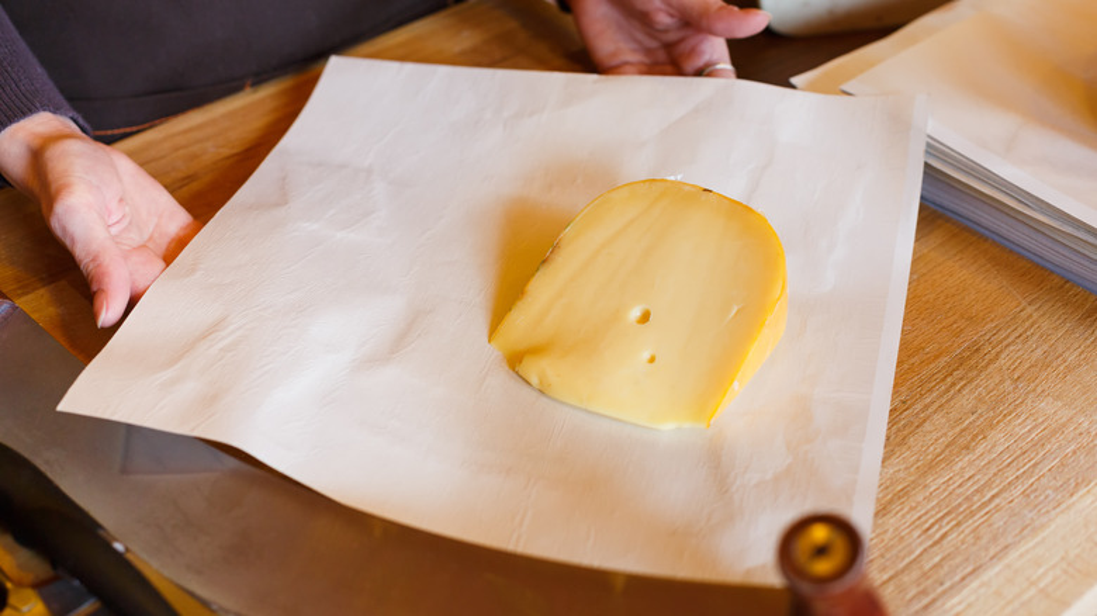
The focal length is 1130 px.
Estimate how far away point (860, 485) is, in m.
0.51
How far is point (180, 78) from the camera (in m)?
0.79
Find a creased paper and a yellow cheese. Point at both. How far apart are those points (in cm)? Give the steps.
Creased paper: at (447, 255), depth ≈ 63.2 cm
Yellow cheese: at (651, 307), depth ≈ 55.8 cm
Gap in the image plane ≈ 11.2 cm
Depth gap = 63.2 - 55.8 = 7.4 cm
Straight-line distance = √(gap in the image plane² + depth gap²) = √(11.2² + 7.4²) = 13.4 cm
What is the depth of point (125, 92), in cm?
78.8
